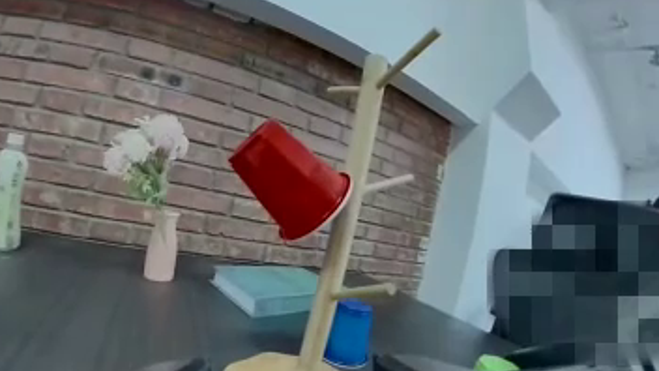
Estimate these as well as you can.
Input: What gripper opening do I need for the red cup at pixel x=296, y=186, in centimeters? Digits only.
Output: 5.1
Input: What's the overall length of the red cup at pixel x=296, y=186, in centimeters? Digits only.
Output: 8.0
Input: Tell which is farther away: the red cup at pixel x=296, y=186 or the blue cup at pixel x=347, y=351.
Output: blue cup
